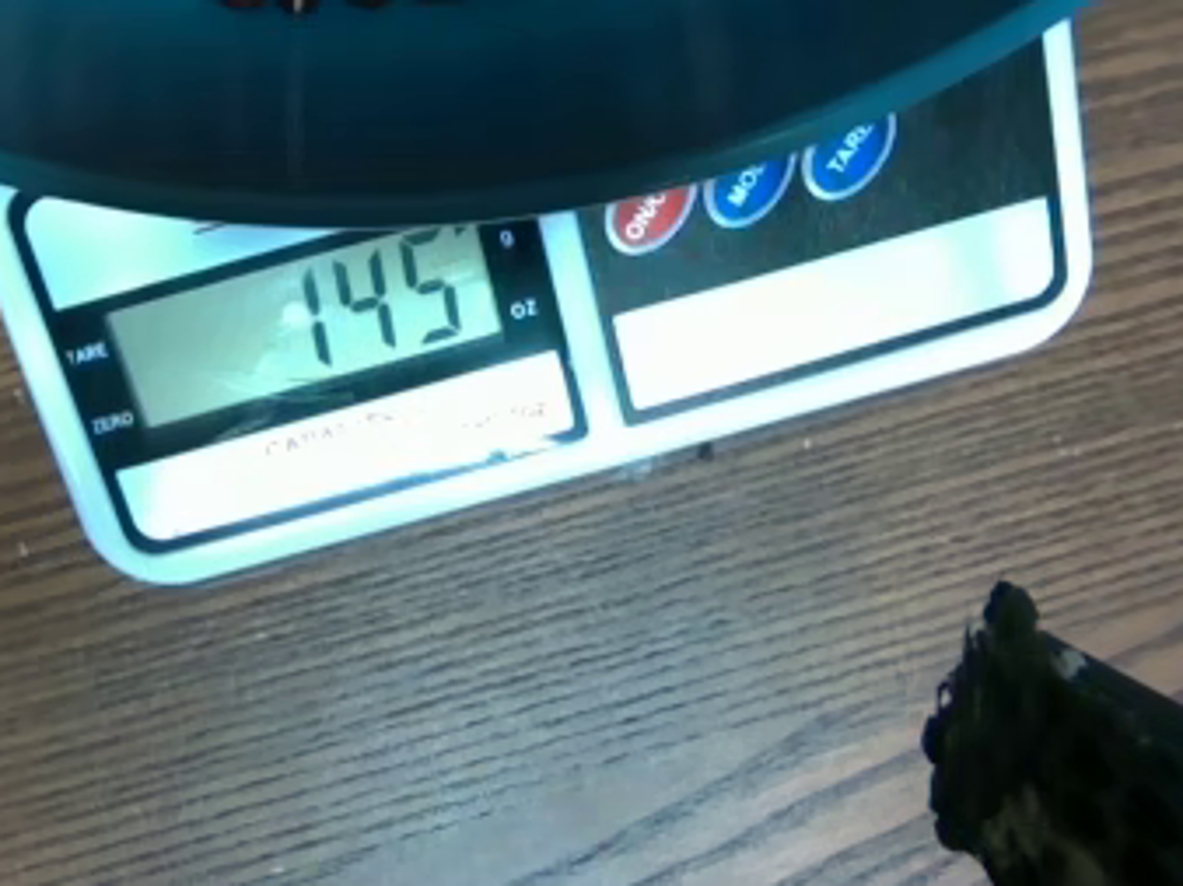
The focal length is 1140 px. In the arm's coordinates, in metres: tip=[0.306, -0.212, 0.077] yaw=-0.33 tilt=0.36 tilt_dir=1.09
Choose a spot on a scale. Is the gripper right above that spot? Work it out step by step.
Scale: at (309, 383)
Spot straight below the gripper: (400, 462)
Gap right in the picture ≈ -0.012 m
Gap up in the picture ≈ 0.012 m
Picture right, in the arm's axes = (cos(yaw), sin(yaw)) = (cos(-0.33), sin(-0.33)) = (0.946, -0.324)
Picture up, in the arm's axes = (-sin(yaw), cos(yaw)) = (0.324, 0.946)
Move = gap right * picture right + gap up * picture up = -0.012 * (0.946, -0.324) + 0.012 * (0.324, 0.946) = (-0.007, 0.015) m
Target = tip + move = (0.306, -0.212) + (-0.007, 0.015) = (0.299, -0.197) m
Length of the move = sqrt((-0.007)^2 + 0.015^2) = 0.017 m
Lined up (within 0.02 m)? 0.017 < 0.02, so yes
